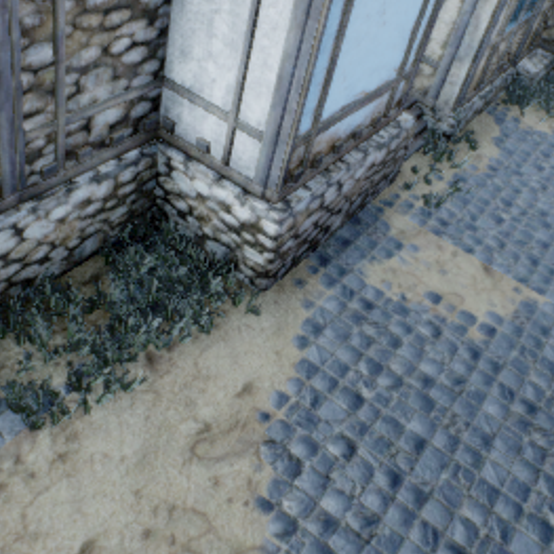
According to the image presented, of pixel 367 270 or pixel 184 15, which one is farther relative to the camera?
pixel 367 270

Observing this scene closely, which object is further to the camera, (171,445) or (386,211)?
(386,211)

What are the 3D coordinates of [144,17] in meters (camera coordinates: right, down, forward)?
(-1.22, -2.40, 6.17)

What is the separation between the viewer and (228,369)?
257 inches

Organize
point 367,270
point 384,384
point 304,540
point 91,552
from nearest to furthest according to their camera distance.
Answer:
1. point 91,552
2. point 304,540
3. point 384,384
4. point 367,270

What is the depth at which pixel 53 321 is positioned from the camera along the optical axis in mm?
6478

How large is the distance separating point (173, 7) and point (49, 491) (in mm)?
4447

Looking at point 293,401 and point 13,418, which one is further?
point 293,401

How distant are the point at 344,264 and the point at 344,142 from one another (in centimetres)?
143

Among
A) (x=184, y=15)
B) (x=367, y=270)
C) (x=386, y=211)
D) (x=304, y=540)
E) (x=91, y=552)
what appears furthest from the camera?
(x=386, y=211)

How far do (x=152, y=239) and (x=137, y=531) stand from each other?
3.29 metres

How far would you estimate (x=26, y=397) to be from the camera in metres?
5.82

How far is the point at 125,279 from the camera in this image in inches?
273

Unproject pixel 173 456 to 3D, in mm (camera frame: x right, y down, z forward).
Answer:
(-869, 1499, 5749)

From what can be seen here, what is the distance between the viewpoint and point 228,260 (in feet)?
24.2

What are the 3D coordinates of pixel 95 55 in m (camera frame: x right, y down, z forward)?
(-1.60, -1.96, 5.92)

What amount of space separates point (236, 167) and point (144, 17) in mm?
1680

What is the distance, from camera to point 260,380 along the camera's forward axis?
6.51m

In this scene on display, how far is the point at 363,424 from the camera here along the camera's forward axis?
6.39 meters

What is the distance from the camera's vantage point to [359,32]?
252 inches

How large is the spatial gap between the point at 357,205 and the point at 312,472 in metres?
3.81

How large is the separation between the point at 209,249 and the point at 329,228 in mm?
1545

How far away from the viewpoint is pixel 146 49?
643 cm
